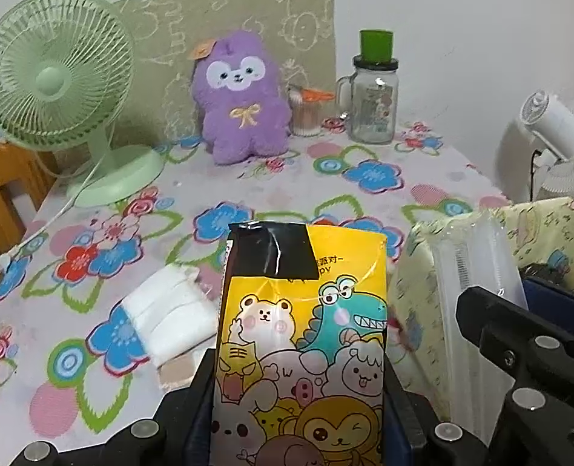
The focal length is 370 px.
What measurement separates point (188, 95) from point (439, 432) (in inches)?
26.10

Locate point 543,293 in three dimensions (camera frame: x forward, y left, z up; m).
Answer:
(0.118, -0.099, -0.022)

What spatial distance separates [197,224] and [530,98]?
72.4cm

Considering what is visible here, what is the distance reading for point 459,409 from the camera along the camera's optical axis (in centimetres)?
11.4

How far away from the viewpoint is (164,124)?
646 mm

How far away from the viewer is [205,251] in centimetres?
40.8

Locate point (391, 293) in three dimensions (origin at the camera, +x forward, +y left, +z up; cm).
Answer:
(30.5, -8.9, -5.1)

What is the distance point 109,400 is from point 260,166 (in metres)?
0.390

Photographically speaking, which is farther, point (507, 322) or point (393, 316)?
point (393, 316)

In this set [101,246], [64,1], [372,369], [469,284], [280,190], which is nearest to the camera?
[372,369]

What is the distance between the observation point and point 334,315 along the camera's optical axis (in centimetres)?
9.8

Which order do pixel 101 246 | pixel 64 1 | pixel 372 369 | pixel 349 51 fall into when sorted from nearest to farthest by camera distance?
1. pixel 372 369
2. pixel 64 1
3. pixel 101 246
4. pixel 349 51

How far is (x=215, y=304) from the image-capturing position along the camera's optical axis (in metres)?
0.345

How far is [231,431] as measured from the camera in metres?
0.087

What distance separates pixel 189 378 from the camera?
0.272m

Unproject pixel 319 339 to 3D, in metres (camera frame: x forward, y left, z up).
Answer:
(0.096, -0.009, -0.028)

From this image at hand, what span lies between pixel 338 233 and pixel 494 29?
2.651 ft

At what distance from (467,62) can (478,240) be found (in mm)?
713

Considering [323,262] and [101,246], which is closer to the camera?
[323,262]

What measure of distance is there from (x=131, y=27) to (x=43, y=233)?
0.367m

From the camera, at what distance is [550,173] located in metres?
0.681

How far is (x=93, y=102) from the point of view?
0.399m

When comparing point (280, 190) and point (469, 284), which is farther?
point (280, 190)
